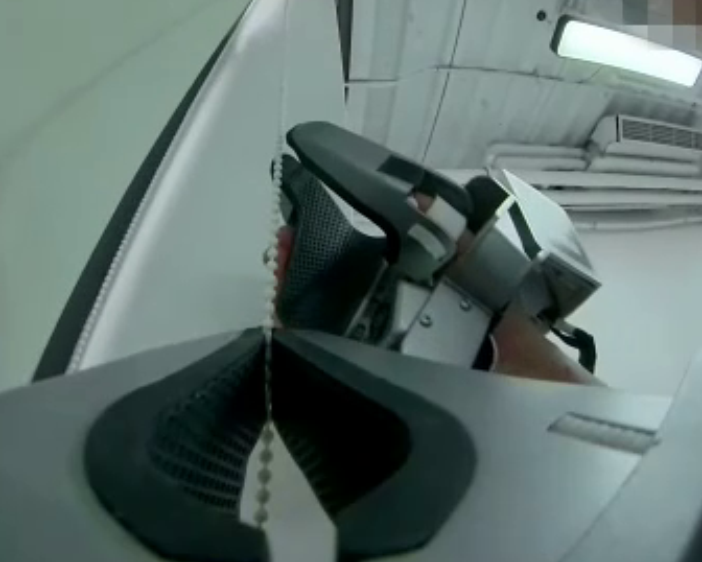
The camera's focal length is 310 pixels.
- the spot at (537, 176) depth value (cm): 191
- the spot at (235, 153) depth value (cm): 33
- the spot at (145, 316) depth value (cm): 23
